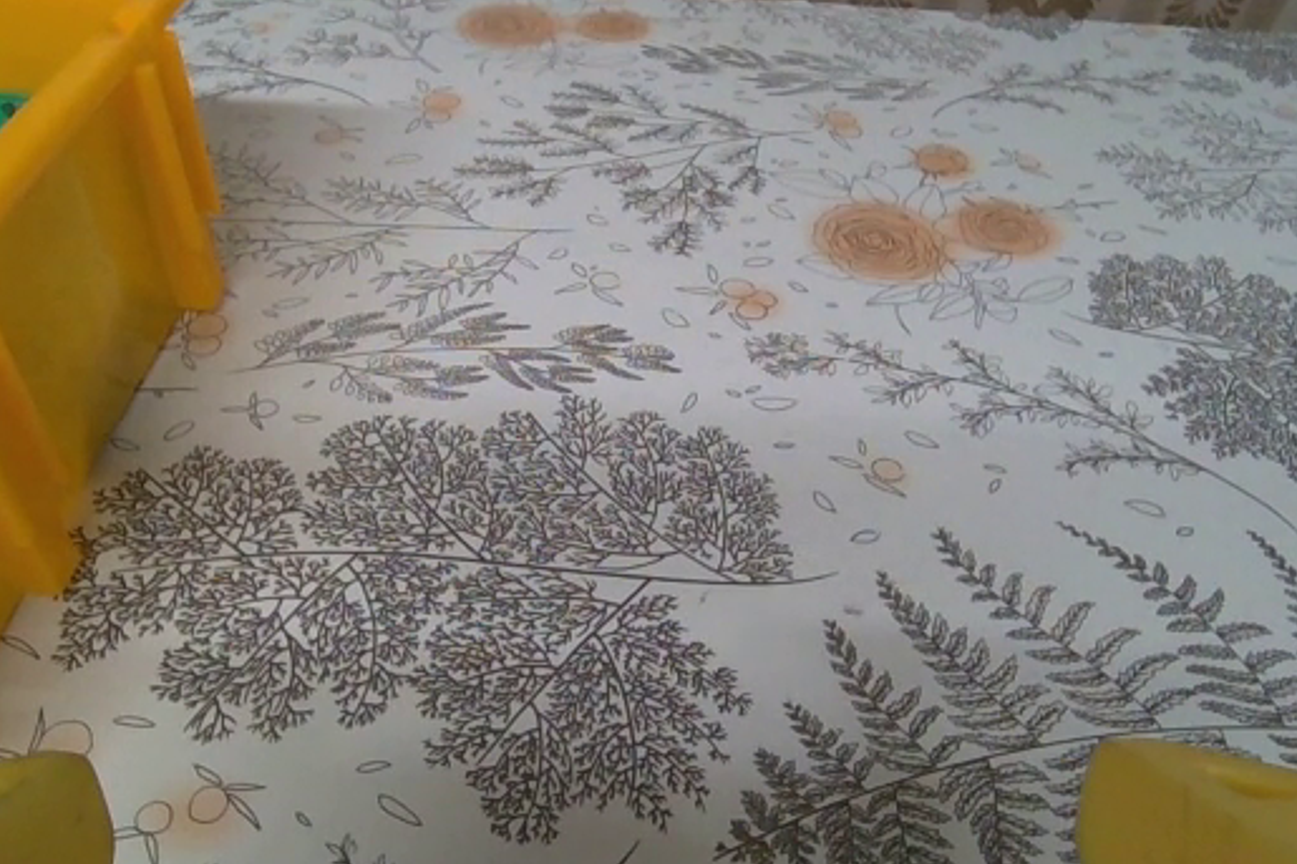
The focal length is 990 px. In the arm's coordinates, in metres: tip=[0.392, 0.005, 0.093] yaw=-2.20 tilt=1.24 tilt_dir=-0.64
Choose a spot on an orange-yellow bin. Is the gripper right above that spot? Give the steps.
Orange-yellow bin: pixel (1, 331)
Spot straight below the gripper: below the picture
Offset right in the picture ≈ -0.103 m
Offset up in the picture ≈ 0.092 m
Picture right, in the arm's axes = (cos(yaw), sin(yaw)) = (cos(-2.20), sin(-2.20)) = (-0.589, -0.808)
Picture up, in the arm's axes = (-sin(yaw), cos(yaw)) = (0.808, -0.589)
Move = offset right · picture right + offset up · picture up = -0.103 · (-0.589, -0.808) + 0.092 · (0.808, -0.589) = (0.135, 0.029) m
Goal = tip + move = (0.392, 0.005) + (0.135, 0.029) = (0.527, 0.034) m
Distance to move = √(0.135² + 0.029²) = 0.138 m
Lined up (within 0.02 m)? 0.138 ≥ 0.02, so no
